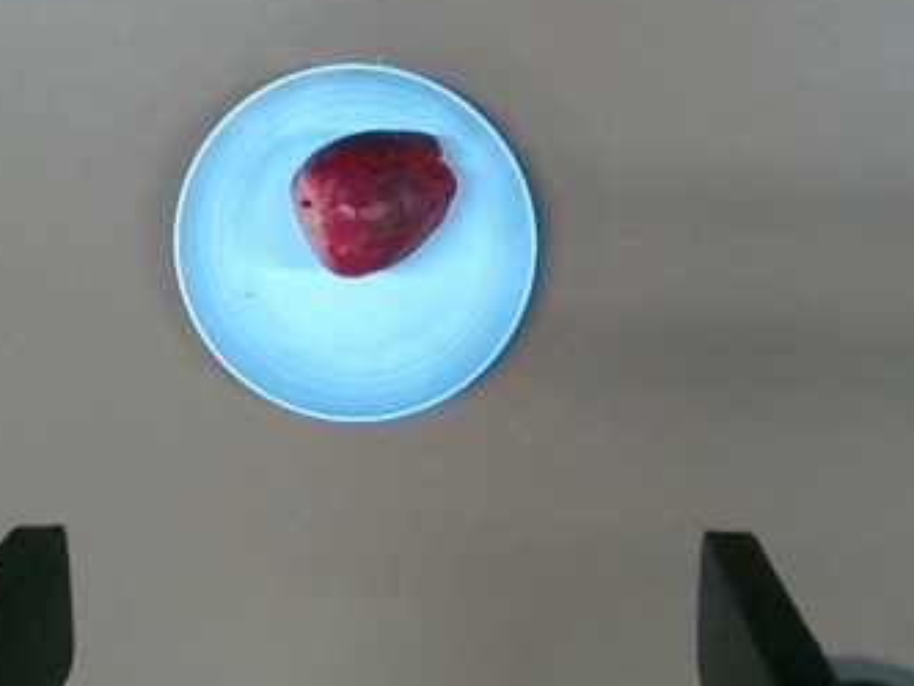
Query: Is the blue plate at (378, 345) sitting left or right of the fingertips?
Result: Left
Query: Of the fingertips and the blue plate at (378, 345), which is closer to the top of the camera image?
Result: The blue plate at (378, 345)
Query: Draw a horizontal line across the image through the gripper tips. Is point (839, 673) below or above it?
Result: Below
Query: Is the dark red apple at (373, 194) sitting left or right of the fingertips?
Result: Left
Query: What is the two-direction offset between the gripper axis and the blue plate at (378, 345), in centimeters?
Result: Left: 3.2 centimeters, down: 6.4 centimeters
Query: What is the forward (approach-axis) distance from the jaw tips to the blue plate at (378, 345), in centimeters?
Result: 43.9 centimeters
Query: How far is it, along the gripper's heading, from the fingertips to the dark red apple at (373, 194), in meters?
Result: 0.361 meters
